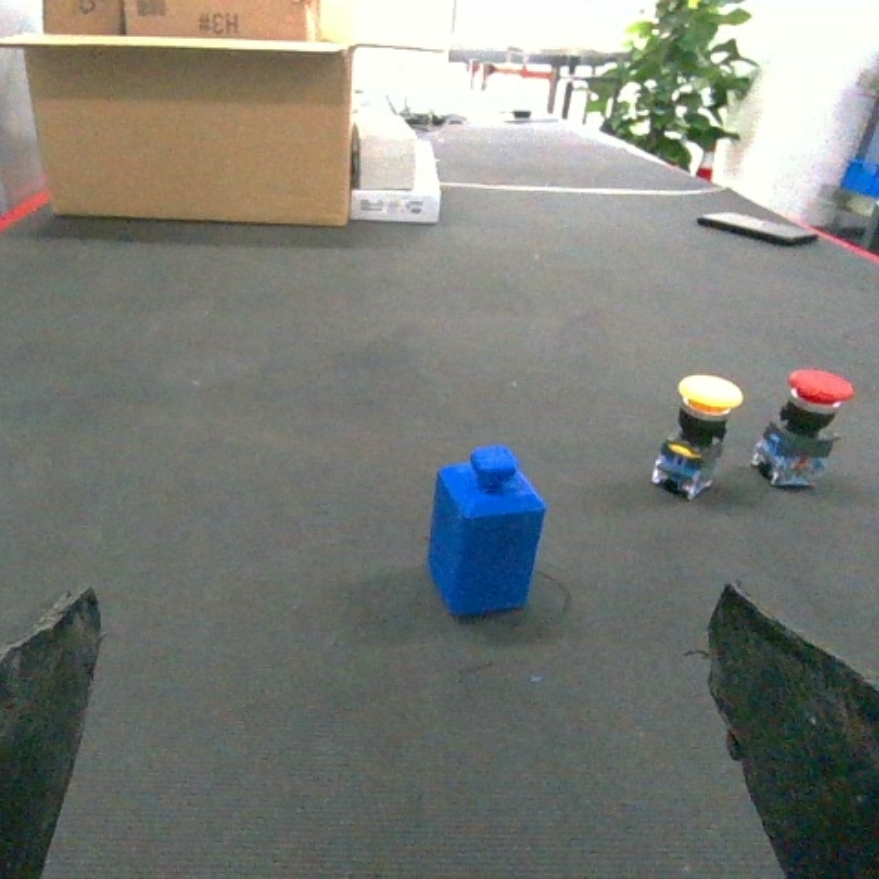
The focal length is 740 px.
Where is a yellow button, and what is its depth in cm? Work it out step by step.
Position in the image: (711, 394)
Edge pixels: (680, 394), (742, 394)
Size in pixels = 742 - 680 = 62 px
Actual size: about 4.0 cm
Distance from the camera = focal length * actual size / size in pixels = 740 * 4.0 / 62 = 47.7 cm
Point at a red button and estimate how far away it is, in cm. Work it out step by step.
Position in the image: (824, 389)
Edge pixels: (792, 387), (852, 387)
Size in pixels = 852 - 792 = 60 px
Actual size: about 4.0 cm
Distance from the camera = focal length * actual size / size in pixels = 740 * 4.0 / 60 = 49.3 cm
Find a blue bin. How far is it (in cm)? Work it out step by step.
Position in the image: (488, 508)
Edge pixels: (478, 615), (496, 445)
Size in pixels = sqrt((496 - 478)^2 + (615 - 445)^2) = 171 px
Actual size: about 9.5 cm
Distance from the camera = focal length * actual size / size in pixels = 740 * 9.5 / 171 = 41.1 cm
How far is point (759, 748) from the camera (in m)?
0.089
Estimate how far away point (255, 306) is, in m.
0.829
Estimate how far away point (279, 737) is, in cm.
34.3
